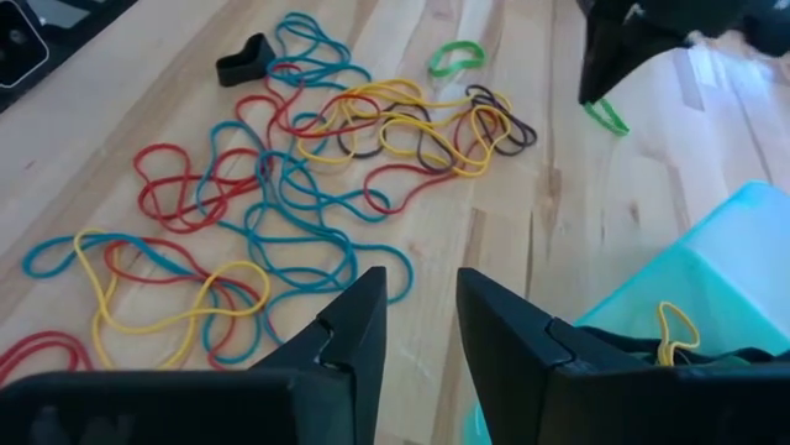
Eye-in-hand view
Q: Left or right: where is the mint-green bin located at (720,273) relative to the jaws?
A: Confirmed: right.
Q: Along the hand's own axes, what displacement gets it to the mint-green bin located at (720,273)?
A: It's 229 mm to the right, 84 mm down and 165 mm forward in the gripper's frame.
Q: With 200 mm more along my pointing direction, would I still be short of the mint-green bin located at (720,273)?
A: no
